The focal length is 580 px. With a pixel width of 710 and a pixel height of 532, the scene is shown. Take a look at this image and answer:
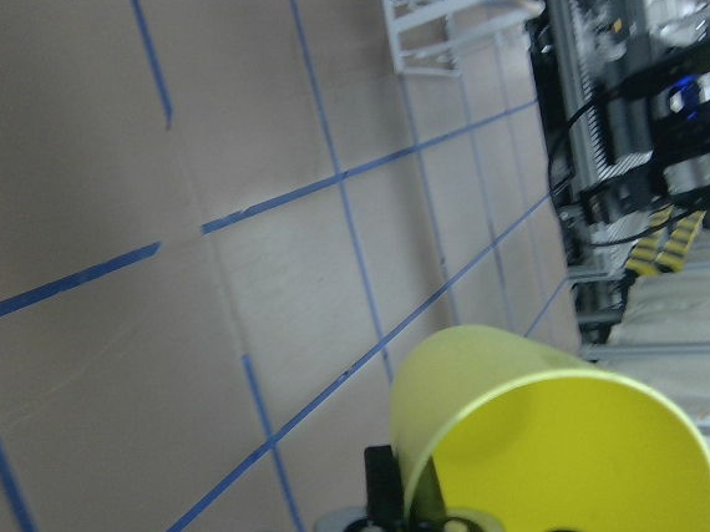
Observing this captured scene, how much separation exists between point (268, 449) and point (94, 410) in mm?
208

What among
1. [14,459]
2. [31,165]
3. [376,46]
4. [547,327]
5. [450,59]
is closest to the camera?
[14,459]

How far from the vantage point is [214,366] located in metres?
0.570

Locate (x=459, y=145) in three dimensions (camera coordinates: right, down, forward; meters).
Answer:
(0.197, -0.229, 1.101)

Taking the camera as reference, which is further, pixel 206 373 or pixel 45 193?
pixel 206 373

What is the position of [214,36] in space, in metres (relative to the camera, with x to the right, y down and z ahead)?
(-0.149, -0.243, 0.616)

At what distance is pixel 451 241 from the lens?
1033mm

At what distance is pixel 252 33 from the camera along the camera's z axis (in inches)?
26.15

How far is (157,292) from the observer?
52.5 centimetres

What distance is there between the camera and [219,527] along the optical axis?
0.553 m

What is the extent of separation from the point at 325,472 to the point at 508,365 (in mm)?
600

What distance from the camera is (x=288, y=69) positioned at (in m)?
0.710

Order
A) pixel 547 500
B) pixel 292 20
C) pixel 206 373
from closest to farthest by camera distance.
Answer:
pixel 547 500 < pixel 206 373 < pixel 292 20

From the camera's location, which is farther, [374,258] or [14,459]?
[374,258]

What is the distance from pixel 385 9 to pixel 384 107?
0.526 feet

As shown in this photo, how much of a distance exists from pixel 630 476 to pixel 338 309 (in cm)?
59.5

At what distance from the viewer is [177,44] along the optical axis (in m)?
0.574

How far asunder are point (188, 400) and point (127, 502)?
0.329 ft

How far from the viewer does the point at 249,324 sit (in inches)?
24.15

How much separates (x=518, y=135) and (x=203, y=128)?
0.981 m

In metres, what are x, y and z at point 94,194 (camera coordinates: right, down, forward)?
(-0.219, -0.060, 0.485)

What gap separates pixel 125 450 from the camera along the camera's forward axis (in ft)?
1.584

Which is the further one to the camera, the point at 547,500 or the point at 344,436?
the point at 344,436
